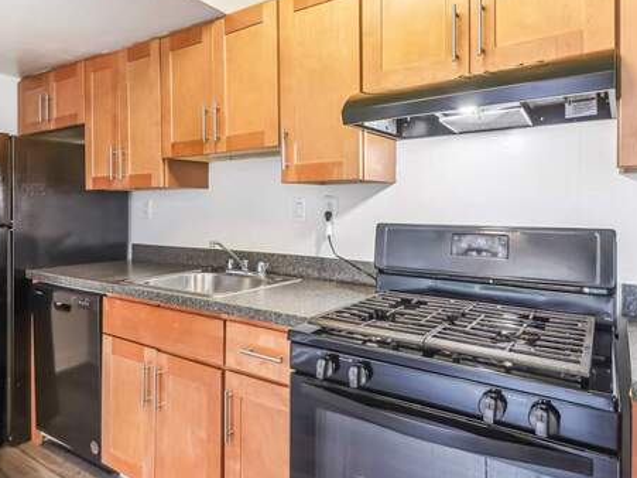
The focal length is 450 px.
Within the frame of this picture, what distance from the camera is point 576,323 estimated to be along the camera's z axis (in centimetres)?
127

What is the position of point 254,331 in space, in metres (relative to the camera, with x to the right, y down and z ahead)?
(-0.21, 0.30, 1.50)

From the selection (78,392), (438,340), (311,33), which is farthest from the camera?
(78,392)

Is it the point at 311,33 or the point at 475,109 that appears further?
the point at 311,33

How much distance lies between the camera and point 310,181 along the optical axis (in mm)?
1750

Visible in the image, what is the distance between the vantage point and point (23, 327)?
2.36 metres

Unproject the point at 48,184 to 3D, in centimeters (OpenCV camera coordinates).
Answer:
(-144, -29, 242)

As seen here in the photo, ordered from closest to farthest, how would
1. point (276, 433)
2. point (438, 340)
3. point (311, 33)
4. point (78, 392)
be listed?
point (438, 340) < point (276, 433) < point (311, 33) < point (78, 392)

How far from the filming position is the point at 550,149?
1532mm

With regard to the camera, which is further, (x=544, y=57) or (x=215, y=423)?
(x=215, y=423)

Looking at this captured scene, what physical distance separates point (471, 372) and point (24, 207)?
2.30 metres

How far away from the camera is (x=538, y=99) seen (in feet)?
3.70

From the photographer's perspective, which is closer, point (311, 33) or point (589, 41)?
point (589, 41)

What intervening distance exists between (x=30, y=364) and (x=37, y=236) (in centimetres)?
66

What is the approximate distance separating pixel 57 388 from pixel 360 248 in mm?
1640

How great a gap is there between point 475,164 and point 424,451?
1047 millimetres

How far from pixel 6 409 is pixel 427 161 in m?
2.42

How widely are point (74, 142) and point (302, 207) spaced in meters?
1.46

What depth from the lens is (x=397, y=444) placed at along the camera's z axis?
1.11 metres

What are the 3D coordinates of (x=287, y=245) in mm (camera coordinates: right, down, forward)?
(-151, 30, 2199)

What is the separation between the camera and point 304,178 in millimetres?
1752

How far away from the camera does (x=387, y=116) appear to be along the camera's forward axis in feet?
4.41

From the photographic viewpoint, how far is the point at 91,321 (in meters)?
2.05
